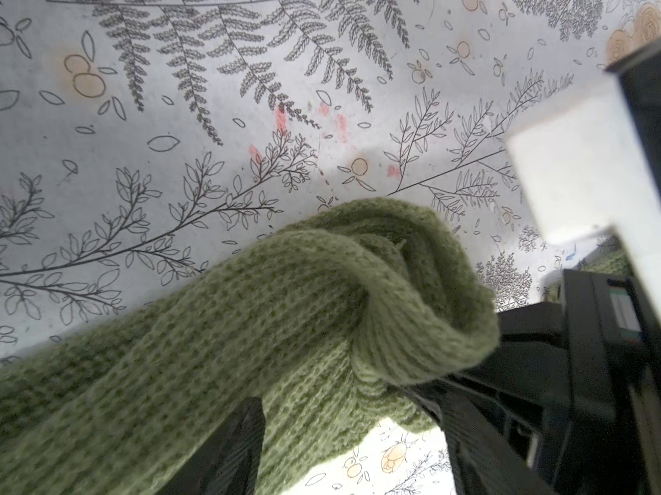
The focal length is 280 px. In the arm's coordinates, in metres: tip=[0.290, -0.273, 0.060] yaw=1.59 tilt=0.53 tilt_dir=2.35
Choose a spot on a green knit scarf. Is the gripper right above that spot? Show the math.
Green knit scarf: pixel (59, 415)
Going straight down, the gripper lands at: (316, 353)
Error right in the picture ≈ -0.095 m
Error up in the picture ≈ -0.007 m
Picture right, in the arm's axes = (cos(yaw), sin(yaw)) = (cos(1.59), sin(1.59)) = (-0.019, 1.000)
Picture up, in the arm's axes = (-sin(yaw), cos(yaw)) = (-1.000, -0.019)
Move = error right * picture right + error up * picture up = -0.095 * (-0.019, 1.000) + (-0.007) * (-1.000, -0.019) = (0.009, -0.095) m
Goal = tip + move = (0.290, -0.273) + (0.009, -0.095) = (0.299, -0.368) m
Length of the move = sqrt(0.009^2 + (-0.095)^2) = 0.095 m
Lined up (within 0.02 m)? 0.095 >= 0.02, so no
